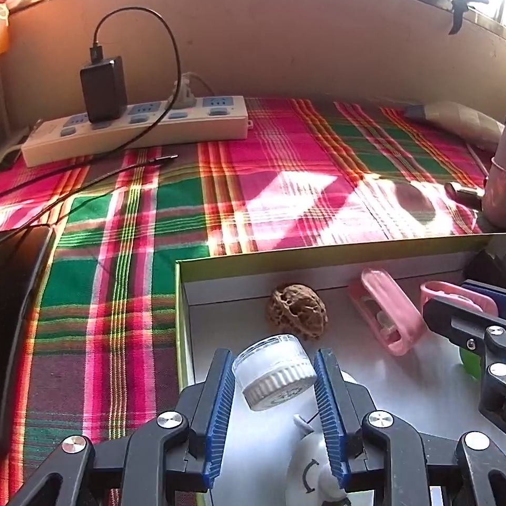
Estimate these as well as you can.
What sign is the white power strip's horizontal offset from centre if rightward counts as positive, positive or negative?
negative

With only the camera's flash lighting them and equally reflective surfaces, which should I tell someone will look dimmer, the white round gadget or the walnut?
the walnut

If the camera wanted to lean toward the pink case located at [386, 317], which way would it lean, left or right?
right

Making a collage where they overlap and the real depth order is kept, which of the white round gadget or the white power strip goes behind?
the white power strip

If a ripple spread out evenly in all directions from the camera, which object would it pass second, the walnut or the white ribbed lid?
the walnut

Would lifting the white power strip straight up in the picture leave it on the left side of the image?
yes

